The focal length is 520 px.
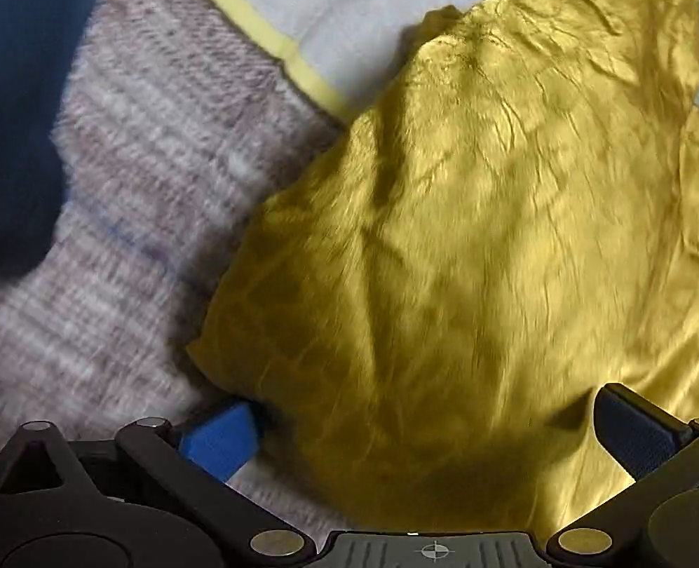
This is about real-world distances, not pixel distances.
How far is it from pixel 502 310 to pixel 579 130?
63 mm

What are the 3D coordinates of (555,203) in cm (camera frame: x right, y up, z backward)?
(5.7, 2.2, -13.8)

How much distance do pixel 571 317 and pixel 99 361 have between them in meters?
0.133

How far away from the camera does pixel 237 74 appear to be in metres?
0.165

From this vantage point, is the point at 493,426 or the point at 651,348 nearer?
the point at 493,426

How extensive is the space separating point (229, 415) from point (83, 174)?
0.078 metres

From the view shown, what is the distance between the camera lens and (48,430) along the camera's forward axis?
0.092 meters

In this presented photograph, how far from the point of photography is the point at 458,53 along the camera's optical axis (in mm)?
136

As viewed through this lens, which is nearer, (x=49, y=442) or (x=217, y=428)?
(x=49, y=442)

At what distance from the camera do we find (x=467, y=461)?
131 millimetres

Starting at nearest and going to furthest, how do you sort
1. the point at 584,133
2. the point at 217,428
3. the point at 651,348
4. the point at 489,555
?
the point at 489,555, the point at 217,428, the point at 584,133, the point at 651,348

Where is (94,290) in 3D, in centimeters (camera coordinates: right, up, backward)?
(-7.2, -0.3, -13.6)

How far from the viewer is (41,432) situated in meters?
0.091

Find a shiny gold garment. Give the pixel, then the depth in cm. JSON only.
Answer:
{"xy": [501, 223], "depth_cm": 13.3}

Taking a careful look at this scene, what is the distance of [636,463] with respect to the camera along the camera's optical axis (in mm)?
108

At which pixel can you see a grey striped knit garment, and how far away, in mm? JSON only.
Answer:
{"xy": [80, 223], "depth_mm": 134}

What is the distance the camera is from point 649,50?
6.00 inches

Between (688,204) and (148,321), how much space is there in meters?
0.225

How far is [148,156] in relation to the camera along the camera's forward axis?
14.7 cm
